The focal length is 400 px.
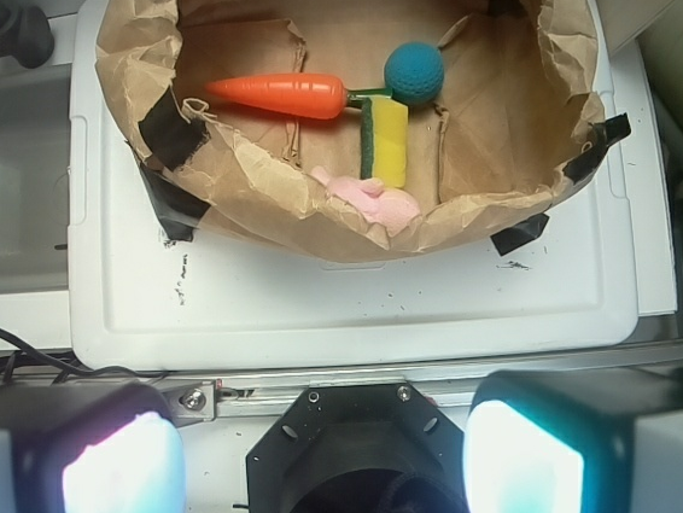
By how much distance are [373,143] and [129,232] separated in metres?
0.19

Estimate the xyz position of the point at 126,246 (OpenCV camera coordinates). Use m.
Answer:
(-0.158, -0.007, 0.279)

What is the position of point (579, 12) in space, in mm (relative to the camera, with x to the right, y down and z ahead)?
(121, -123, 198)

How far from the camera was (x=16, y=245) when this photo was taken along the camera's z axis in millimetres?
296

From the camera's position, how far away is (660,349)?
0.990 ft

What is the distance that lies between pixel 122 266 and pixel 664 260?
41.2 cm

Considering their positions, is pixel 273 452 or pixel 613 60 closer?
pixel 273 452

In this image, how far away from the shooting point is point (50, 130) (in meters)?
0.31

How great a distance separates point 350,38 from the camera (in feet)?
0.98

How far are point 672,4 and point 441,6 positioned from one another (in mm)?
155

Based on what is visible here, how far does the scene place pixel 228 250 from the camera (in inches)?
11.10

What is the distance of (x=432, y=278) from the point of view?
0.29m

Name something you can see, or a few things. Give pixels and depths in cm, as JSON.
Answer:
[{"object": "yellow-and-green sponge", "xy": [383, 140], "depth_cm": 26.1}, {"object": "pink plush rabbit", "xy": [365, 198], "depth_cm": 25.1}, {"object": "grey sink basin", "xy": [1, 202], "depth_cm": 30.3}, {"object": "white tray", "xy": [362, 312], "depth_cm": 28.3}, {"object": "blue ball", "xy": [414, 70], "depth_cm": 26.5}, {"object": "orange toy carrot", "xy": [278, 91], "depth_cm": 26.6}]

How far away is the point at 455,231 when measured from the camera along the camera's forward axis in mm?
168

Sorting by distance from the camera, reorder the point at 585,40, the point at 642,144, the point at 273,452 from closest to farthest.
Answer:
the point at 585,40
the point at 273,452
the point at 642,144

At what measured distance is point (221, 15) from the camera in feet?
0.94

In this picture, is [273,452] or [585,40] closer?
[585,40]

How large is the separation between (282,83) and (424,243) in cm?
16.5
